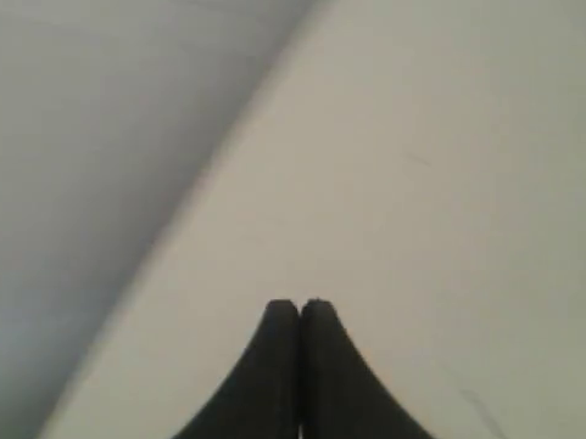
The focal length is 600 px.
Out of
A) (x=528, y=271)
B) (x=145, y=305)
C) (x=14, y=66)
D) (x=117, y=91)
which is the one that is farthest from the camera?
(x=145, y=305)

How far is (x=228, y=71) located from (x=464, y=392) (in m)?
0.25

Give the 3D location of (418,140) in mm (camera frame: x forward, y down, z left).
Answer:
(293, -39, -62)

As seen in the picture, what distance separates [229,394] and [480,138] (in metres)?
0.21

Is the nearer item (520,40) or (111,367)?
(520,40)

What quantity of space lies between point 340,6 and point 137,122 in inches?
5.96

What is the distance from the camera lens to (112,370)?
1.722ft

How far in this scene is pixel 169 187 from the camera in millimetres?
454

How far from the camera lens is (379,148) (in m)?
0.31

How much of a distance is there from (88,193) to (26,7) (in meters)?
0.15

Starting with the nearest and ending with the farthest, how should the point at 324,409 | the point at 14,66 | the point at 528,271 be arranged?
the point at 324,409
the point at 528,271
the point at 14,66

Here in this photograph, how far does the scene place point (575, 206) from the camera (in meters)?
0.24

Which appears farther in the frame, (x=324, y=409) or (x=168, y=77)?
(x=168, y=77)

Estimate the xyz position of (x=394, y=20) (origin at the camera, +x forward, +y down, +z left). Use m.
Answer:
(0.310, -0.105, -0.053)

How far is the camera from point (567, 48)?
242mm

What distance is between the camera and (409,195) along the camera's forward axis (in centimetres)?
29.5

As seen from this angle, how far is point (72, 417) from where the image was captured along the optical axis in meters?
0.58

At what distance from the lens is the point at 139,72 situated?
0.36 m

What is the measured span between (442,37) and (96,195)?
260 mm

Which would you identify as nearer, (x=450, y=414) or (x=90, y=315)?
(x=450, y=414)

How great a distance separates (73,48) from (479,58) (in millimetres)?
214

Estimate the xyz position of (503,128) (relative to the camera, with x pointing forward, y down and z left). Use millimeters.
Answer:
(260, -40, -92)

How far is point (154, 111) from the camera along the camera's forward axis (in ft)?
1.29
